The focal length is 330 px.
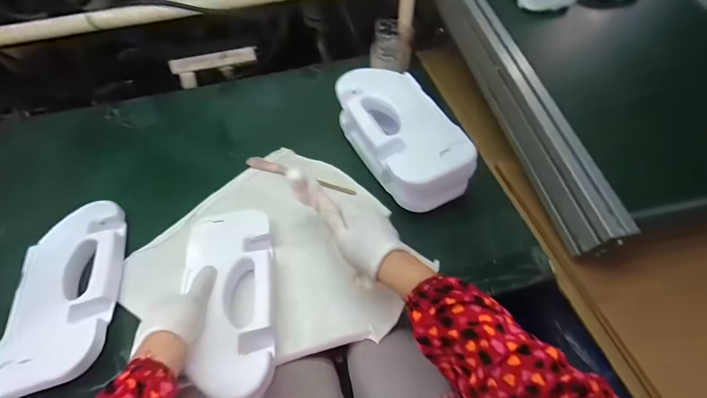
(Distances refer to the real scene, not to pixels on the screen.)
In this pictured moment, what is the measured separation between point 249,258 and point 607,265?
55.6 cm

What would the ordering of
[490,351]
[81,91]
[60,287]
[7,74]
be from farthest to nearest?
1. [81,91]
2. [7,74]
3. [60,287]
4. [490,351]

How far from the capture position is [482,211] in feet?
1.677

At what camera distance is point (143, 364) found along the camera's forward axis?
31.5cm

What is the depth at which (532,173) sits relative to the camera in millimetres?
519

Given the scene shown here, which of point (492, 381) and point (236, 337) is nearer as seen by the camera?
point (492, 381)

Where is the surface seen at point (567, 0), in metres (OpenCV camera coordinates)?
(0.391, -0.364, 0.608)

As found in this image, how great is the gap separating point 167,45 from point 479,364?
1174 millimetres

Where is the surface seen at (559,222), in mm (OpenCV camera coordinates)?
(300, 35, 483)

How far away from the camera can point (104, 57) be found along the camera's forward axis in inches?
38.56

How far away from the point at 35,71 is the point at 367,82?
36.56 inches

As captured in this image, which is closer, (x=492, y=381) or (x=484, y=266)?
(x=492, y=381)

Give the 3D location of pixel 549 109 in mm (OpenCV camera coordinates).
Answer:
(285, -130, 482)

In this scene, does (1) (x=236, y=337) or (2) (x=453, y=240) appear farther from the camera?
(2) (x=453, y=240)

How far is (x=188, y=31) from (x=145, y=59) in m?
0.168

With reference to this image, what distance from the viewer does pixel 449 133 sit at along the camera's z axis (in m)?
0.464

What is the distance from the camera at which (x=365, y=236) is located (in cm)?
39.5

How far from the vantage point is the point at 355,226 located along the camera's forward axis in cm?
40.3

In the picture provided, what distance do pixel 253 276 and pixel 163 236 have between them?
19.7 centimetres

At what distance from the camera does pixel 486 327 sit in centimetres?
31.1

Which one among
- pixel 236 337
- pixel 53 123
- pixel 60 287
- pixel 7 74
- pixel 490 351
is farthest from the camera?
pixel 7 74

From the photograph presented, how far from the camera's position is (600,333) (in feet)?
1.405

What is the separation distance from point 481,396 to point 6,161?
33.94 inches
